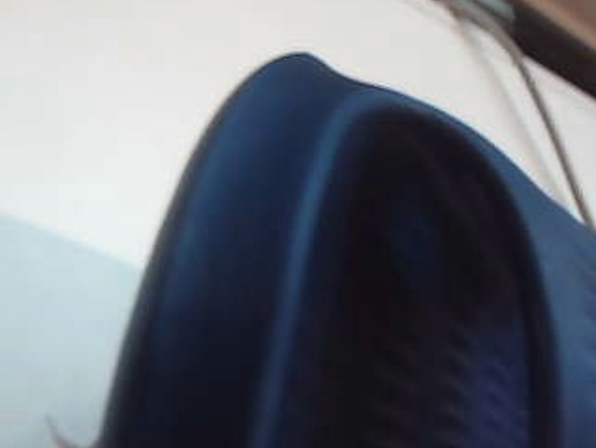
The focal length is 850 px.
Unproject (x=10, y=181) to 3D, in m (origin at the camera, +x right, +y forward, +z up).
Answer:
(-0.095, 0.276, 0.014)

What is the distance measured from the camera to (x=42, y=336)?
0.875ft

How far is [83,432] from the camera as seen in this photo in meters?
0.267

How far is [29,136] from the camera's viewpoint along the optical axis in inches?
11.32

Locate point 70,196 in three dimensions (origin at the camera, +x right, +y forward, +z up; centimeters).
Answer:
(-7.9, 29.2, 0.9)

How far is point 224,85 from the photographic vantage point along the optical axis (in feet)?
1.215

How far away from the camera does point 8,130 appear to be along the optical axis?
282 millimetres

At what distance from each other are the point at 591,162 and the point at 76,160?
1.430 ft

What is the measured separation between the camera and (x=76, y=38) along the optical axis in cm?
31.7

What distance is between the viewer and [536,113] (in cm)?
59.2

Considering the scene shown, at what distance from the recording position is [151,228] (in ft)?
1.025

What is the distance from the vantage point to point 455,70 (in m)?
0.531

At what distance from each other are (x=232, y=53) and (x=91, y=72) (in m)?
0.083

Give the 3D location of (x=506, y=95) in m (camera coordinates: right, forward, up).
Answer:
(0.138, 0.569, 0.086)
